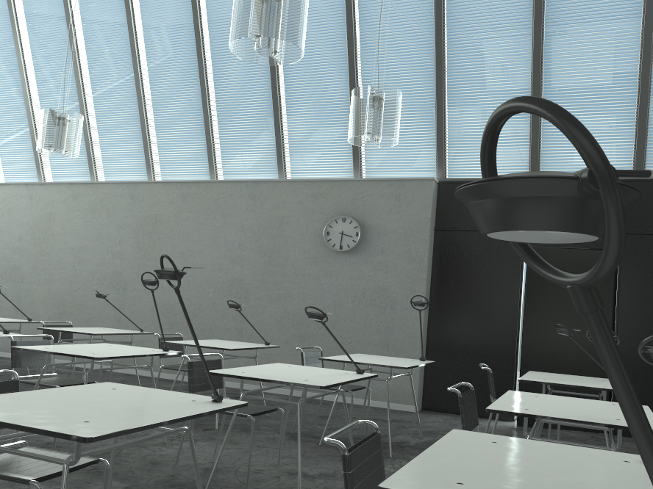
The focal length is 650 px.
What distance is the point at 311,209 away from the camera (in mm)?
7651

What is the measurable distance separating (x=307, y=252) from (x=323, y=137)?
4.60 feet

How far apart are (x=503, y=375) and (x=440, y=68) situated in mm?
3333

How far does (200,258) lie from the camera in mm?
8119

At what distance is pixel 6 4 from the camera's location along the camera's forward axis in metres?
9.15

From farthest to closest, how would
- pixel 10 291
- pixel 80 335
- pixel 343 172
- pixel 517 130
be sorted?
pixel 10 291 → pixel 80 335 → pixel 343 172 → pixel 517 130

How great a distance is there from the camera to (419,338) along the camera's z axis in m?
6.97

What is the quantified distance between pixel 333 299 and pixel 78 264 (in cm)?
378

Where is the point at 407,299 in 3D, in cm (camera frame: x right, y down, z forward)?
(88, 59, 707)

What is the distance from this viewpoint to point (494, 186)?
0.42 meters

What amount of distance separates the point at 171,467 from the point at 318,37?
5.30 metres

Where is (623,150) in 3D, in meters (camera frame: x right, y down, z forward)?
(2.96, -0.93, 6.59)

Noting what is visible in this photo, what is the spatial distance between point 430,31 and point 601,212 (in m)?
7.13

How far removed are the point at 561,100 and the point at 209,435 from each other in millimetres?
4766

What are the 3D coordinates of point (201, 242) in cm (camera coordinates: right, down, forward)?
(-157, -2, 815)

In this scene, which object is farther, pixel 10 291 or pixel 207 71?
pixel 10 291

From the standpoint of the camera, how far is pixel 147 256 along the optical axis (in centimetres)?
842

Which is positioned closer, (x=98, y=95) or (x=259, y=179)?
(x=259, y=179)

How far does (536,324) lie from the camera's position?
6.58 metres

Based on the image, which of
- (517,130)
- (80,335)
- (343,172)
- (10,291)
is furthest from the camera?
(10,291)

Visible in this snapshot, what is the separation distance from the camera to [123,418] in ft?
6.60

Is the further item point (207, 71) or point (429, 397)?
point (207, 71)

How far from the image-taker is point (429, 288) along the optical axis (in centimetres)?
721
